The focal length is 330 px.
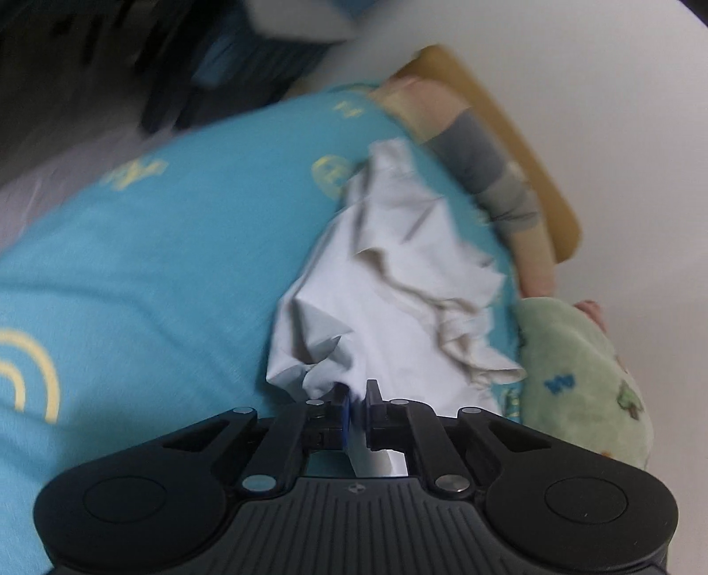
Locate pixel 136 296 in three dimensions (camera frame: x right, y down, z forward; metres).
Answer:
(-0.130, -0.006, 0.161)

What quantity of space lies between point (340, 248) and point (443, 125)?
1.632ft

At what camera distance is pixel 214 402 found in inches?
6.69

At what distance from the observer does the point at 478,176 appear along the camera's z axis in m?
0.645

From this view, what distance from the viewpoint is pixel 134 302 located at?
159 mm

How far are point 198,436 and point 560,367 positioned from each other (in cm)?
54.4

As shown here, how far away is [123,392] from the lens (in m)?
0.136

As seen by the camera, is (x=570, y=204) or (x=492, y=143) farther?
(x=570, y=204)

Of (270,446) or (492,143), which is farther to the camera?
(492,143)

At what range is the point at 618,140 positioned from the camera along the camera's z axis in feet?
2.441

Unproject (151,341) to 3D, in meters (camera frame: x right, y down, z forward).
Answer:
(-0.116, 0.019, 0.158)

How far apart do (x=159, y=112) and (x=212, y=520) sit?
35.10 inches

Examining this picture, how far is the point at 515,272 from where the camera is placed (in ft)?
2.256

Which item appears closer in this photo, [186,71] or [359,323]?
[359,323]

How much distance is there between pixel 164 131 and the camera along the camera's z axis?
0.641 meters

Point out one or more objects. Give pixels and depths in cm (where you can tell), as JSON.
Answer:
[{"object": "green patterned blanket", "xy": [575, 362], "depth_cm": 45.5}, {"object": "white garment", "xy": [398, 283]}, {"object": "turquoise bedsheet", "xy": [168, 247], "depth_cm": 18.6}, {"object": "tan headboard", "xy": [500, 132]}, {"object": "striped pillow", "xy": [482, 150], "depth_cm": 61.6}]

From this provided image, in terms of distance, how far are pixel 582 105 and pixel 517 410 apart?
3.263ft

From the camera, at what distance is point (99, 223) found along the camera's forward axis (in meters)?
0.160
